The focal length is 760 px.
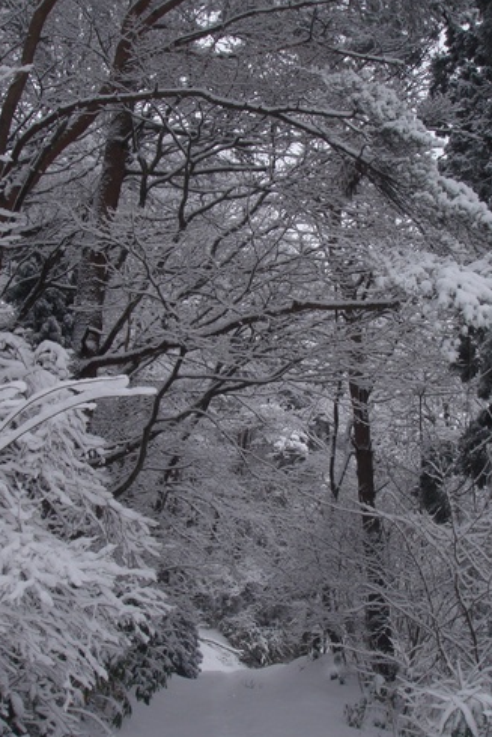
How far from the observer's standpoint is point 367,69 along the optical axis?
8.07m

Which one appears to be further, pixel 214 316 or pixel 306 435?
pixel 306 435

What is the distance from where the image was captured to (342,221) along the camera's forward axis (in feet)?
24.4

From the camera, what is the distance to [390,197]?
6.24 m

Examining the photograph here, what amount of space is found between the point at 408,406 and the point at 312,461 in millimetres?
3277

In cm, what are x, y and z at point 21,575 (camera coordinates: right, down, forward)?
(-102, 94, 343)

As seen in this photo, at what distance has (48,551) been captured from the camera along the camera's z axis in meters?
3.02

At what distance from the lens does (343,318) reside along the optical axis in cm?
808

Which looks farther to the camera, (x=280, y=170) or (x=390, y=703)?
(x=390, y=703)

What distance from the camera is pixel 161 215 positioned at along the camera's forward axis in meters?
7.99

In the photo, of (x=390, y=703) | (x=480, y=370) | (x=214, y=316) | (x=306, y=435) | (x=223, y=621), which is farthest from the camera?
(x=223, y=621)

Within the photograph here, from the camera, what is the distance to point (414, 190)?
5878 mm

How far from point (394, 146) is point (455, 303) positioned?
157cm

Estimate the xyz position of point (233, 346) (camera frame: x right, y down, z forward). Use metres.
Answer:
(-0.10, -0.19, 6.57)

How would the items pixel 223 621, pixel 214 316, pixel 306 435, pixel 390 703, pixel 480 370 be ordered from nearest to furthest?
pixel 480 370 < pixel 214 316 < pixel 390 703 < pixel 306 435 < pixel 223 621

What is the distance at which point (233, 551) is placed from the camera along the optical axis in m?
9.90

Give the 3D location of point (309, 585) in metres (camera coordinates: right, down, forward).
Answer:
(0.90, 3.10, 10.65)

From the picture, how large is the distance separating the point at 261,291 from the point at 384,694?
6.01 metres

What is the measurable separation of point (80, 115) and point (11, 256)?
1846 millimetres

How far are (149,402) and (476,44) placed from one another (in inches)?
262

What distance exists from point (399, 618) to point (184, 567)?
2817 millimetres

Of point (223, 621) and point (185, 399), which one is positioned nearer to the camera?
point (185, 399)

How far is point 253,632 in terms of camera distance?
22000 millimetres
